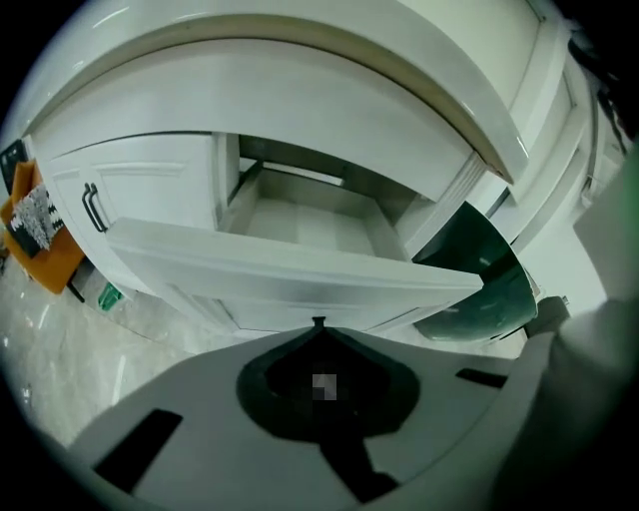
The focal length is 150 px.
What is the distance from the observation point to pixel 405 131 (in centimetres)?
11.3

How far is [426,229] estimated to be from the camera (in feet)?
0.72

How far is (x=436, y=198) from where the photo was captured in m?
0.18

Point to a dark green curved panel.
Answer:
(484,292)

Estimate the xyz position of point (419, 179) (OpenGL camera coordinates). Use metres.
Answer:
(0.123, 0.093, -0.156)

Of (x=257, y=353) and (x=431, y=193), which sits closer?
(x=257, y=353)

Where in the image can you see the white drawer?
[290,267]

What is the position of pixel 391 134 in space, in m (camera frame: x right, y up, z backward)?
(0.070, 0.119, -0.118)

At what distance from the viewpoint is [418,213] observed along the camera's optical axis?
22.1 centimetres

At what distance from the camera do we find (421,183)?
0.16 metres

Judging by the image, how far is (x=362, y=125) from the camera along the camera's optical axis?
11.3 centimetres

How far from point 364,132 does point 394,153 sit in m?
0.04

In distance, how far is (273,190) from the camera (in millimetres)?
243

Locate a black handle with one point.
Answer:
(93,208)

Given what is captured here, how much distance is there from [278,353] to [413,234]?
259 mm

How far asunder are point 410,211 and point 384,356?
24.6 centimetres

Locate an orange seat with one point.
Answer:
(52, 269)

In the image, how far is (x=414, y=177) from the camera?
0.507 ft

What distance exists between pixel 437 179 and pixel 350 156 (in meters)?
0.12

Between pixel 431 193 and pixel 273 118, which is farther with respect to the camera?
pixel 431 193

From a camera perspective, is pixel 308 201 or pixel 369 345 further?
pixel 308 201
